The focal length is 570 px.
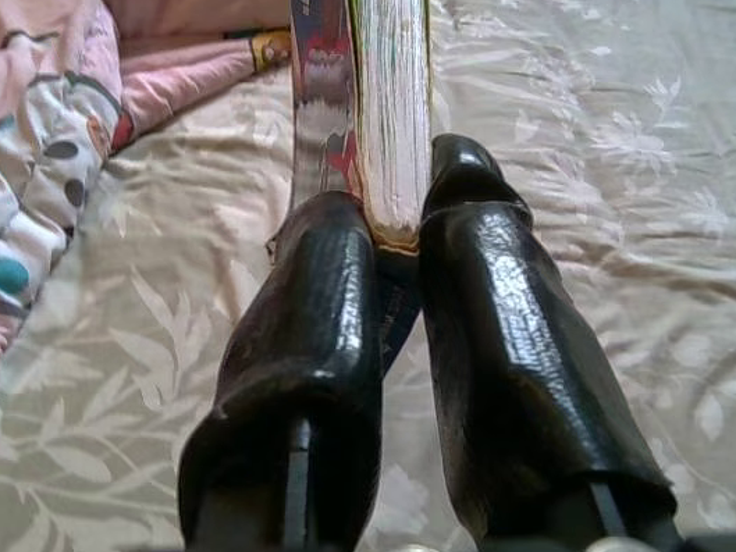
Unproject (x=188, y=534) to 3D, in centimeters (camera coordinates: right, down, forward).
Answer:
(-2.3, 3.3, 7.2)

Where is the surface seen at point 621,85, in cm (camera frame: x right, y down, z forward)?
(28.9, -21.8, 62.3)

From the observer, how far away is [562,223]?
0.49 m

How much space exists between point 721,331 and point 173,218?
1.485 ft

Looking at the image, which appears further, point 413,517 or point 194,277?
point 194,277

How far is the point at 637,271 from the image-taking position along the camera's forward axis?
1.530ft

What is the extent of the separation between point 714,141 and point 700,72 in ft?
0.41

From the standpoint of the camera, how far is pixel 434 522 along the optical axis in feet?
1.10

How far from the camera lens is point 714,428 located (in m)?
0.39

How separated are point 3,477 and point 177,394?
104mm

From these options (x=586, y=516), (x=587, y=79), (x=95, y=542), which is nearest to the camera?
(x=586, y=516)

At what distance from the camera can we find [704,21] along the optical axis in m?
0.71

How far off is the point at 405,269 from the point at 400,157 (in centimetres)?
1.7

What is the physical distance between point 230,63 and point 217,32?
4.6 centimetres

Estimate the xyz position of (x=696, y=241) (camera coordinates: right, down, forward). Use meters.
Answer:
(0.297, -0.031, 0.492)

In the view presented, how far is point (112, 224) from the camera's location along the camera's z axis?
44.9 cm

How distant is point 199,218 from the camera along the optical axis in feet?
1.50

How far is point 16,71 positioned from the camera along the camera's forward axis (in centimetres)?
48.2

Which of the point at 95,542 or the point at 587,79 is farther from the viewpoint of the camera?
the point at 587,79

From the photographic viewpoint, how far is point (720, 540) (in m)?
0.05

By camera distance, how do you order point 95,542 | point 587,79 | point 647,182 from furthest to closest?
1. point 587,79
2. point 647,182
3. point 95,542

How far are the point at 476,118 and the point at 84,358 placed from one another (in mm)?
419

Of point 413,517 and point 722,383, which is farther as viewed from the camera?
point 722,383
